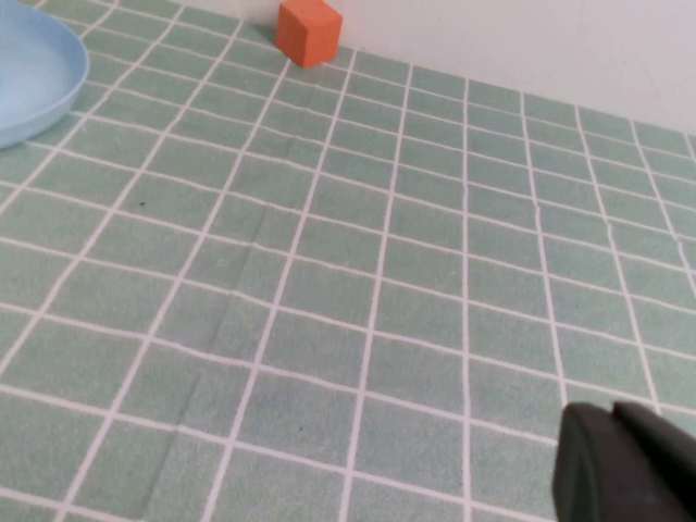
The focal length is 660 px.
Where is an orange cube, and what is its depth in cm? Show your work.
Pixel: (310, 24)
Opposite edges: (276, 33), (339, 33)
Apparent span = 339 - 276 = 63 px
Real span ~ 5.2 cm
Distance = focal length * real span / apparent span = 660 * 5.2 / 63 = 54.5 cm
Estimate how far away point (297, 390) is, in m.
0.297
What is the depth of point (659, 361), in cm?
37.1
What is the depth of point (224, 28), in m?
0.558
